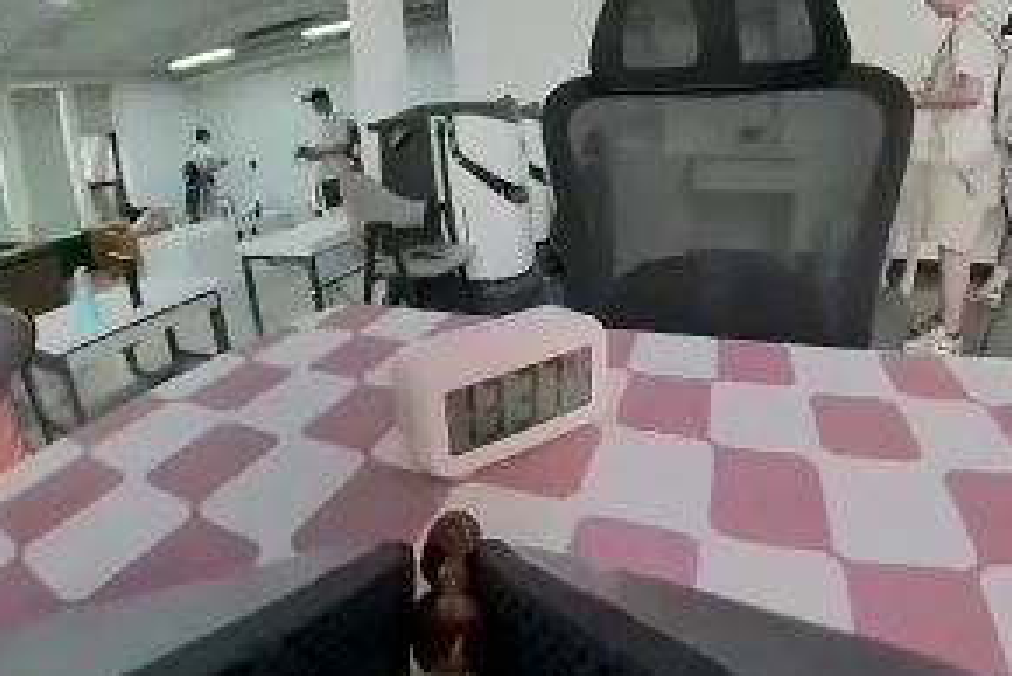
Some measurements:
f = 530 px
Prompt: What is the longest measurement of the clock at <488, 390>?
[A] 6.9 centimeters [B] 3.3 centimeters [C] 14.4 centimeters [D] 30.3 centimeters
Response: [C] 14.4 centimeters

